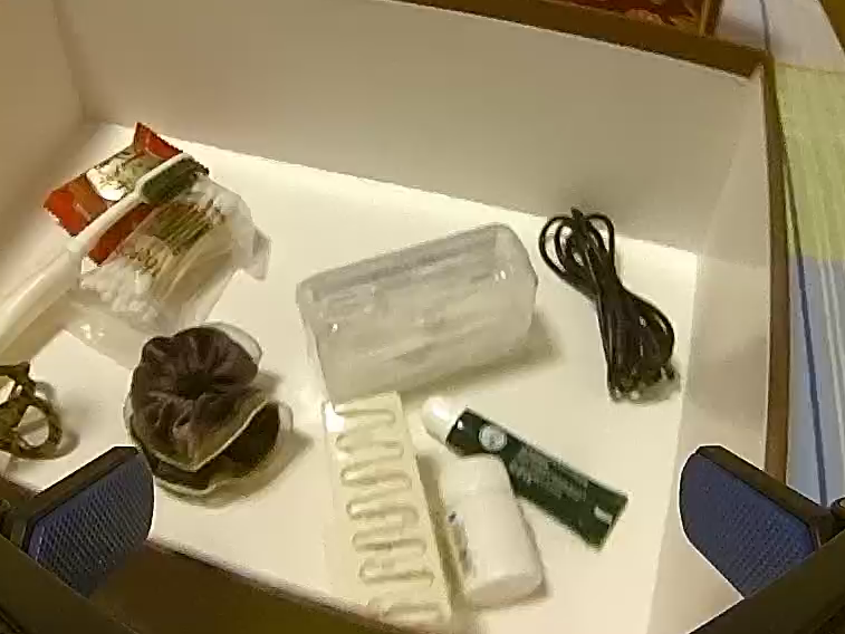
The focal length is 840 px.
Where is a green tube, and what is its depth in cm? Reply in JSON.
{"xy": [540, 469], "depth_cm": 29.4}
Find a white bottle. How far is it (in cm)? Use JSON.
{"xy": [490, 536], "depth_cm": 26.1}
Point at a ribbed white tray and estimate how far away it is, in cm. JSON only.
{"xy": [384, 514], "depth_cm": 24.9}
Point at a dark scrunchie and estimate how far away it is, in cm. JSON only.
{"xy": [200, 380], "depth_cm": 29.8}
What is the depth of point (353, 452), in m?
0.262
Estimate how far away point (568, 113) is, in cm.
34.5
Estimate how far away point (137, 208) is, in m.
0.364
